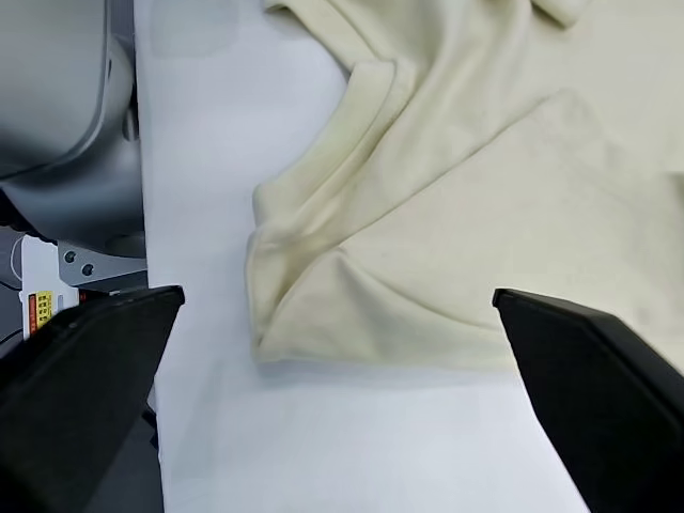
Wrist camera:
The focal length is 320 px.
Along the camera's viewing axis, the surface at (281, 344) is 128 millimeters out.
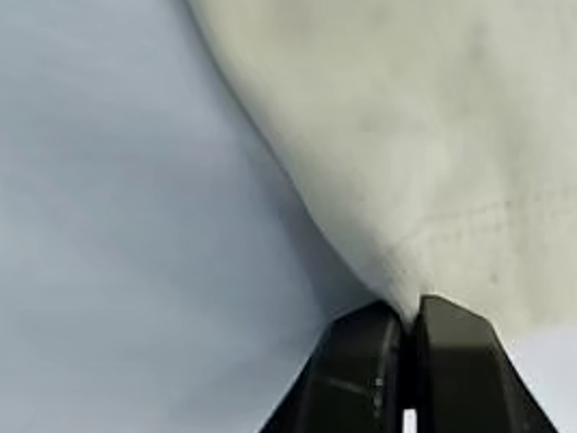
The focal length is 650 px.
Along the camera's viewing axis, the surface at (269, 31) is 83 millimeters out.
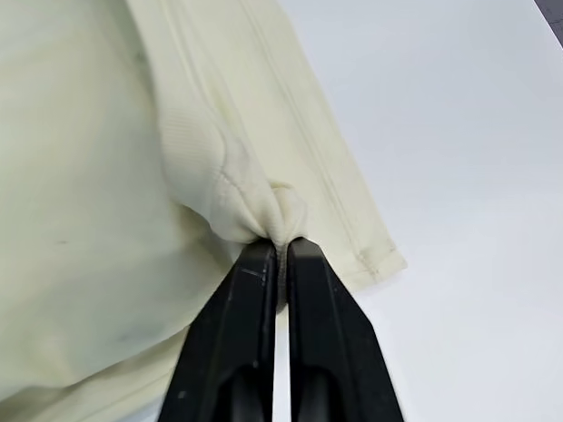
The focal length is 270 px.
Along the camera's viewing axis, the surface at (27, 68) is 125 millimeters out.
